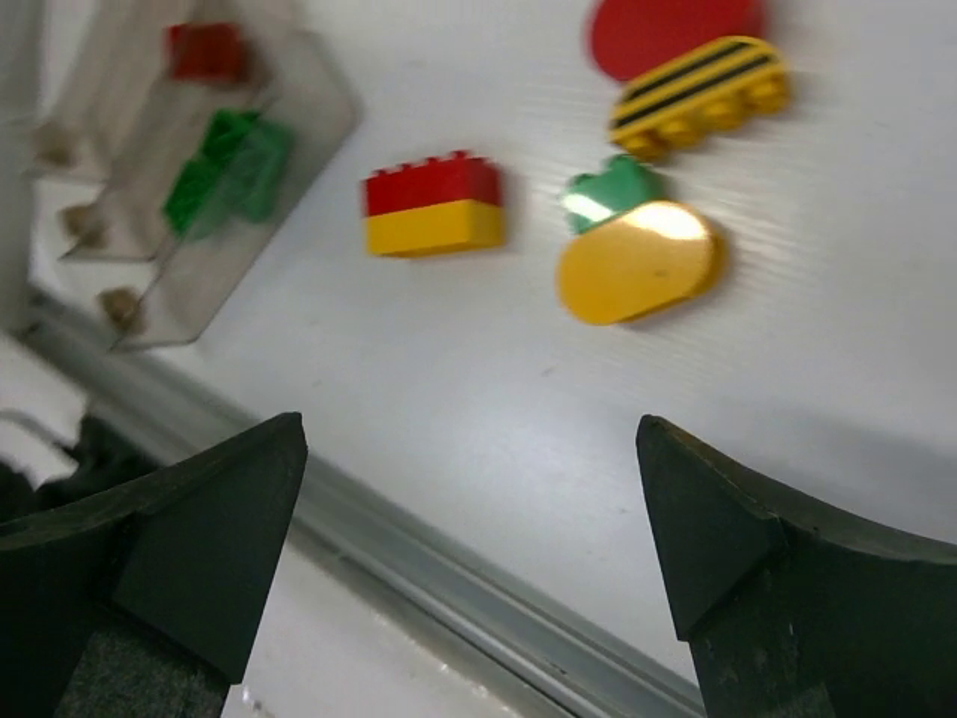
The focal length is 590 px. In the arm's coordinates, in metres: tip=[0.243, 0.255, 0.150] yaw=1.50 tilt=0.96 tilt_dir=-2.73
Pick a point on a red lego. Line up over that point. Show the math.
Red lego: pixel (459, 175)
Spot straight below the gripper: (644, 383)
Gap right in the image: about -0.074 m
Gap up in the image: about 0.093 m
Image right, in the arm's axes = (cos(yaw), sin(yaw)) = (cos(1.50), sin(1.50)) = (0.071, 0.997)
Image up, in the arm's axes = (-sin(yaw), cos(yaw)) = (-0.997, 0.071)
Move = gap right * image right + gap up * image up = -0.074 * (0.071, 0.997) + 0.093 * (-0.997, 0.071) = (-0.098, -0.067) m
Goal = tip + move = (0.243, 0.255) + (-0.098, -0.067) = (0.145, 0.188) m
Length of the move = sqrt((-0.098)^2 + (-0.067)^2) = 0.119 m
Already lined up (within 0.02 m)? 0.119 >= 0.02, so no
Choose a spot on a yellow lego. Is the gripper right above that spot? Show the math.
Yellow lego: pixel (733, 78)
Spot straight below the gripper: (644, 383)
Gap right in the image: about 0.042 m
Gap up in the image: about 0.112 m
Image right, in the arm's axes = (cos(yaw), sin(yaw)) = (cos(1.50), sin(1.50)) = (0.071, 0.997)
Image up, in the arm's axes = (-sin(yaw), cos(yaw)) = (-0.997, 0.071)
Move = gap right * image right + gap up * image up = 0.042 * (0.071, 0.997) + 0.112 * (-0.997, 0.071) = (-0.109, 0.050) m
Goal = tip + move = (0.243, 0.255) + (-0.109, 0.050) = (0.134, 0.305) m
Length of the move = sqrt((-0.109)^2 + 0.050^2) = 0.120 m
Lined up (within 0.02 m)? 0.120 >= 0.02, so no
